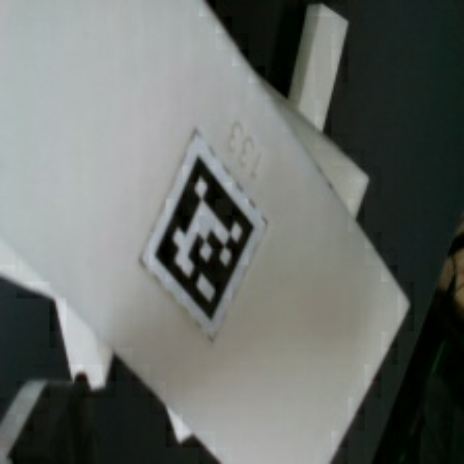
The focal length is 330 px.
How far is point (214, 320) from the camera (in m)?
0.095
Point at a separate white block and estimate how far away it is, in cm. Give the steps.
Position in the image: (324, 32)
Edges: (297, 61), (335, 70)
Span in pixels = sqrt((335 - 297)^2 + (70 - 61)^2) = 39 px
Real span ≈ 2.8 cm
Distance = focal length * real span / span in pixels = 330 * 2.8 / 39 = 23.7 cm
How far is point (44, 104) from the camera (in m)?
0.079
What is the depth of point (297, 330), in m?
0.100
